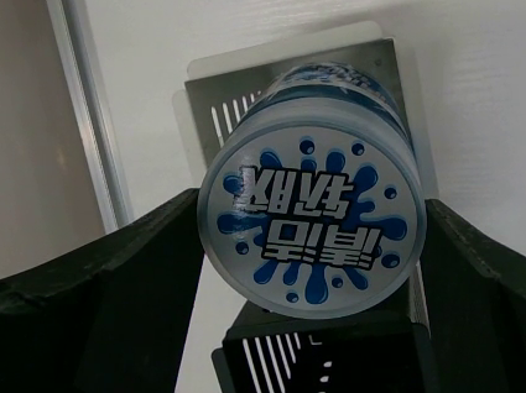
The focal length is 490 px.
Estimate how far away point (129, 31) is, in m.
0.280
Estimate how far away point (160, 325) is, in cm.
10.7
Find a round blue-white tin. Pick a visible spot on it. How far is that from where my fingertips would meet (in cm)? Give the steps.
Where the fingertips would meet: at (311, 204), depth ~ 14.9 cm
Round blue-white tin: at (311, 208), depth ~ 12.9 cm
Ahead = object depth - fingertip depth = 12.9 - 14.9 = -2.0 cm
Right of the fingertips ~ 0.1 cm
Down from the fingertips ~ -0.1 cm
Straight-line distance = sqrt(ahead**2 + right**2 + down**2) = sqrt((-2.0)**2 + 0.1**2 + (-0.1)**2) = 2.0 cm
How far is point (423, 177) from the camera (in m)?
0.272
